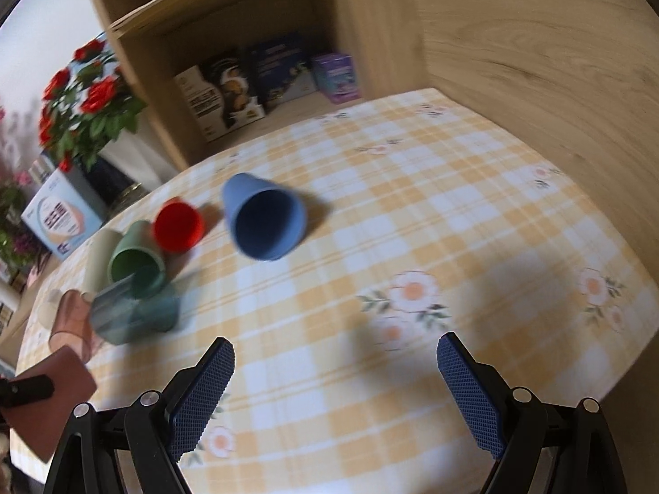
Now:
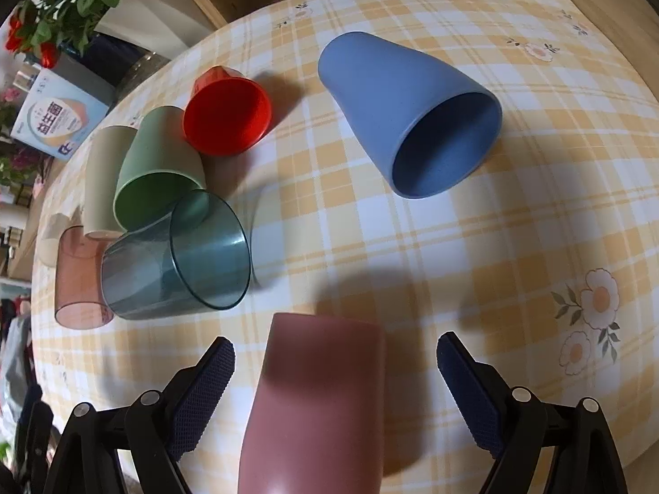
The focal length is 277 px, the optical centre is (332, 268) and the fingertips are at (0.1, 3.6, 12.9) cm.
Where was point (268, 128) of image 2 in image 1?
[200, 238]
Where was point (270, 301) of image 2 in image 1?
[185, 330]
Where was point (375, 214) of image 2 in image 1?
[245, 276]
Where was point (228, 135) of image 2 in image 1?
[179, 239]
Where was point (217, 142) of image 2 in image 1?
[172, 242]
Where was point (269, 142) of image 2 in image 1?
[199, 246]
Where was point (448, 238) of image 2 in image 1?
[283, 280]
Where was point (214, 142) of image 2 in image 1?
[170, 242]
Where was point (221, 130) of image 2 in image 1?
[175, 238]
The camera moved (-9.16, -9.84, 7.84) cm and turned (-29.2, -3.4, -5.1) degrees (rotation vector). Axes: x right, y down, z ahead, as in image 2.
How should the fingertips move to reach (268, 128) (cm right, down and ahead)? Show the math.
Match in image 1: (200, 238)
Lens distortion: too large to triangulate
Estimated depth: about 19.4 cm
Right of the camera: about -5.1 cm
Down from the camera: about -11.1 cm
Offset = (right, down, depth) - fingertips = (-5.1, -11.1, 19.4) - (0.1, 3.6, 12.9) = (-5.2, -14.7, 6.5) cm
Would the fingertips close on that exact spot? no
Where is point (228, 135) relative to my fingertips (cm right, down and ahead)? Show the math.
Match in image 1: (179, 239)
Lens distortion: too large to triangulate
Estimated depth: about 19.0 cm
Right of the camera: about -8.3 cm
Down from the camera: about -10.6 cm
Offset = (right, down, depth) - fingertips = (-8.3, -10.6, 19.0) - (0.1, 3.6, 12.9) = (-8.4, -14.2, 6.1) cm
Would the fingertips close on that exact spot? no
